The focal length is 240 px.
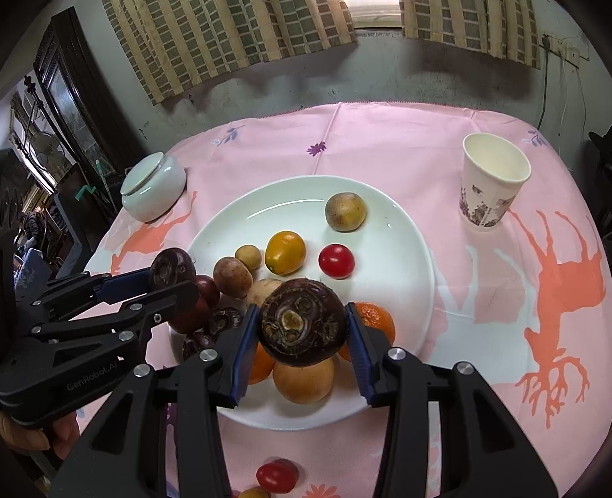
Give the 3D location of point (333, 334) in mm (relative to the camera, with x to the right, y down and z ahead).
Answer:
(12, 38, 100)

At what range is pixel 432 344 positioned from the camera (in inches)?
6.44

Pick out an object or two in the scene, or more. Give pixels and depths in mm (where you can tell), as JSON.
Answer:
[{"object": "paper cup", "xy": [492, 180], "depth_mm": 144}, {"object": "small yellow fruit", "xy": [252, 493]}, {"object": "lidded white jar", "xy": [153, 186], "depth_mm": 332}, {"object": "yellow tomato", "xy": [285, 252], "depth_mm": 211}, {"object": "dark water chestnut", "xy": [172, 267]}, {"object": "white plate", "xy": [399, 259], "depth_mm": 204}]

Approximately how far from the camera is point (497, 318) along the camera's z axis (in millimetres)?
151

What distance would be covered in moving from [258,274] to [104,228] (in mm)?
1860

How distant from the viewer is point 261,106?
33.73 inches

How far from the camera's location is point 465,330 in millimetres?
159

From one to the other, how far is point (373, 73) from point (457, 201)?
27.62 inches

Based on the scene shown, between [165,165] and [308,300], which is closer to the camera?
[308,300]

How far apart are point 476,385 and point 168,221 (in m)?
0.417

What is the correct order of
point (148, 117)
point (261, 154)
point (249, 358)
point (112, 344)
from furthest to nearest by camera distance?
point (148, 117)
point (261, 154)
point (249, 358)
point (112, 344)

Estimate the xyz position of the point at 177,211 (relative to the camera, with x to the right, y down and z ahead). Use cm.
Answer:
(-21.7, -6.3, 35.5)

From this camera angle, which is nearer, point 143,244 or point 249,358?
point 249,358

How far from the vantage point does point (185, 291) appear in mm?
133

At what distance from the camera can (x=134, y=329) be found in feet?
0.270

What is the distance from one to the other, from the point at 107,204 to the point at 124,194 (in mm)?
1394

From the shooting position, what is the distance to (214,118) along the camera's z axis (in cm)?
93.8

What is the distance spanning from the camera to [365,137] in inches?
12.59
